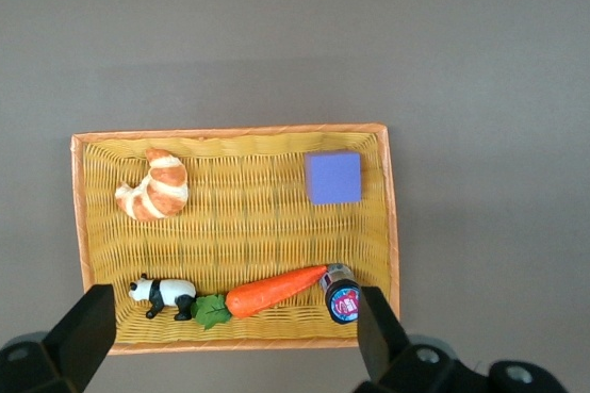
(1) left or right of the jaws: the toy panda
Answer in JSON.
Solution: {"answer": "left"}
(2) Give the along-axis distance from the fingertip plane to the tray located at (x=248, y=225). I need it in inches. Answer in JSON.
Solution: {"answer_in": 16.0}
(3) How far does the TCP still need to travel forward to reach the level of the toy panda? I need it in inches. Answer in JSON.
Solution: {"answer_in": 14.6}
